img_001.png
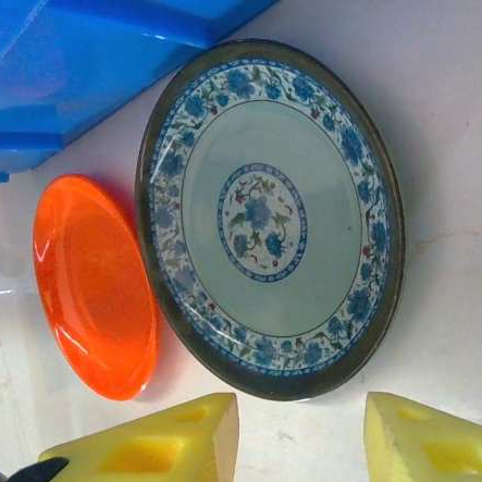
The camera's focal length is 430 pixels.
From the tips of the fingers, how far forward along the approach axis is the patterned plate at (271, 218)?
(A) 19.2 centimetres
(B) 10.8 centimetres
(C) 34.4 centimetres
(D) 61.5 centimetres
(B)
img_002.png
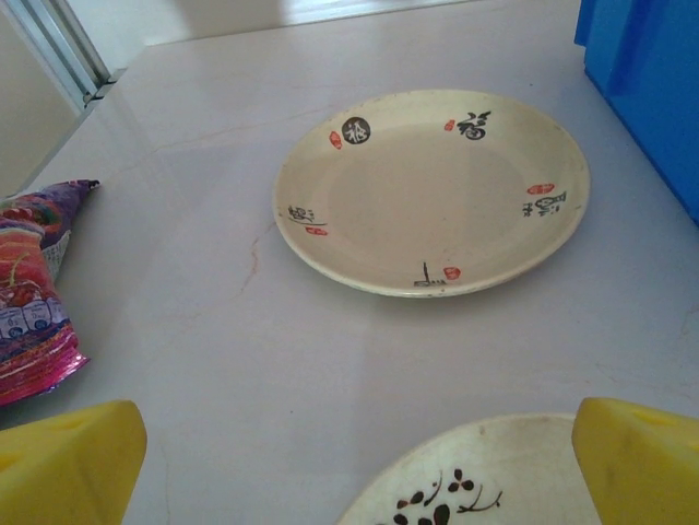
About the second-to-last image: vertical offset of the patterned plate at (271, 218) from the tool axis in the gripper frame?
0.5 centimetres up
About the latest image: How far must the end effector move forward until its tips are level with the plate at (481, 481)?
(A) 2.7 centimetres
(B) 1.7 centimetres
(B)
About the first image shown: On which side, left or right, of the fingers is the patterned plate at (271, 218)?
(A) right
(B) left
(B)
